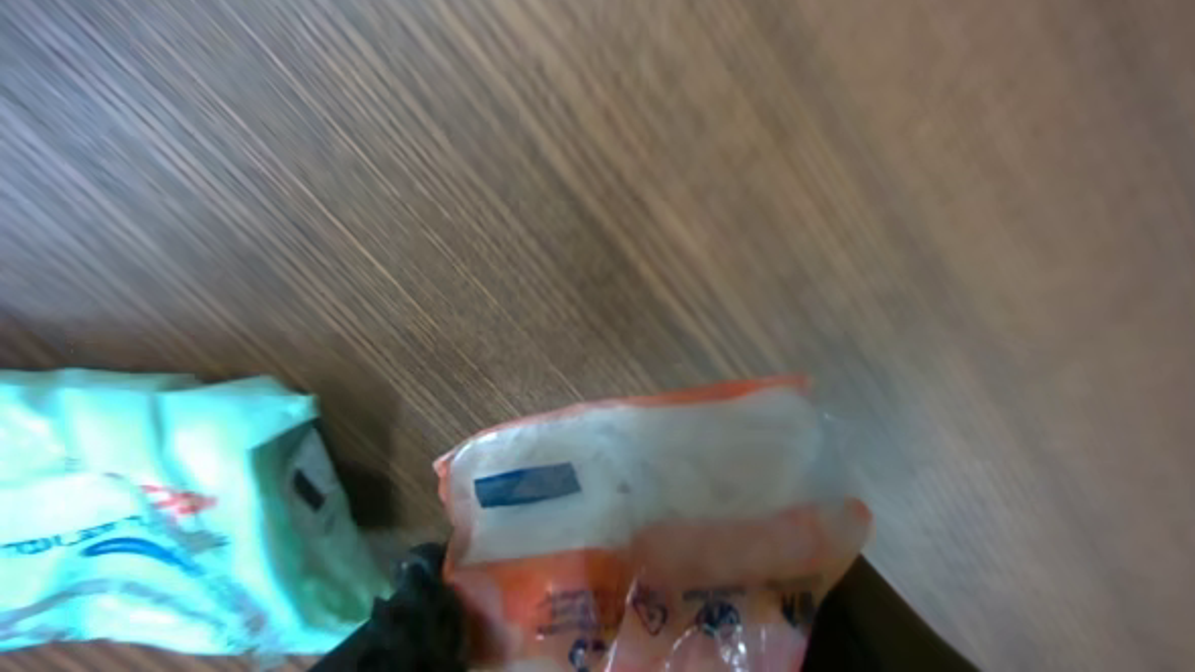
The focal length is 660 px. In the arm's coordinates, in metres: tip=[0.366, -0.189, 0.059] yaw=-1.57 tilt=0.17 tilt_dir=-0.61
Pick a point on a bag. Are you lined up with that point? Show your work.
Bag: pixel (660, 516)
Going straight down, the gripper lands at: (620, 349)
Error right in the picture ≈ 0.000 m
Error up in the picture ≈ 0.019 m, ignoring height (the point only appears below the landing spot because of the viewpoint)
Picture right, in the arm's axes = (cos(yaw), sin(yaw)) = (cos(-1.57), sin(-1.57)) = (0.001, -1.000)
Picture up, in the arm's axes = (-sin(yaw), cos(yaw)) = (1.000, 0.001)
Move = error right × picture right + error up × picture up = 0.000 × (0.001, -1.000) + 0.019 × (1.000, 0.001) = (0.019, 0.000) m
Target = tip + move = (0.366, -0.189) + (0.019, 0.000) = (0.385, -0.189) m
Distance to move = √(0.019² + 0.000²) = 0.019 m
Lined up (within 0.02 m)? 0.019 < 0.02, so yes
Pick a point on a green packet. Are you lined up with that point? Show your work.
Green packet: pixel (183, 547)
Going straight down, the gripper lands at: (620, 349)
Error right in the picture ≈ -0.092 m
Error up in the picture ≈ -0.028 m
Picture right, in the arm's axes = (cos(yaw), sin(yaw)) = (cos(-1.57), sin(-1.57)) = (0.001, -1.000)
Picture up, in the arm's axes = (-sin(yaw), cos(yaw)) = (1.000, 0.001)
Move = error right × picture right + error up × picture up = -0.092 × (0.001, -1.000) + (-0.028) × (1.000, 0.001) = (-0.028, 0.092) m
Target = tip + move = (0.366, -0.189) + (-0.028, 0.092) = (0.338, -0.097) m
Distance to move = √((-0.028)² + 0.092²) = 0.096 m
Lined up (within 0.02 m)? 0.096 ≥ 0.02, so no
